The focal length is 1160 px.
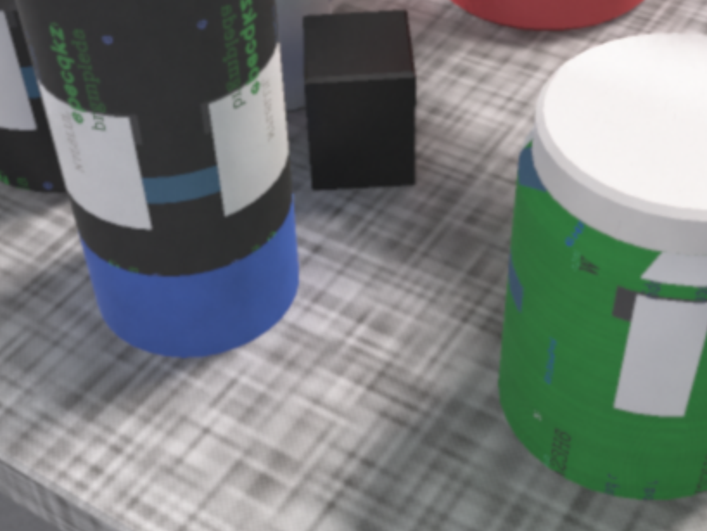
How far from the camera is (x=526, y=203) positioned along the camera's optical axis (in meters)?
0.310

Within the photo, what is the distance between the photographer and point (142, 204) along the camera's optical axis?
1.160 ft

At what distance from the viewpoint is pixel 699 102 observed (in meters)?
0.305

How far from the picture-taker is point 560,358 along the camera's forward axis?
324 mm

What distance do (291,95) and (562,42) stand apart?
0.430 ft

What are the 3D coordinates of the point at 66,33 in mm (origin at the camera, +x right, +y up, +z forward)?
(-79, 63, 315)

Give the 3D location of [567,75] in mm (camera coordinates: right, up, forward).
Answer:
(57, 51, 316)

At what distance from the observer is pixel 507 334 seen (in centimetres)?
35.4

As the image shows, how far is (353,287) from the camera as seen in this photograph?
425 millimetres

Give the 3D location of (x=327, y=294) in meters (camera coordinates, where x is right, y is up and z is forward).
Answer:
(-0.010, -0.011, 0.423)

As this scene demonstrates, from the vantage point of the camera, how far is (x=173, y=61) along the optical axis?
319 mm

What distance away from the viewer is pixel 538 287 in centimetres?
31.8

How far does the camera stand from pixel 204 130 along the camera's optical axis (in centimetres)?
33.8
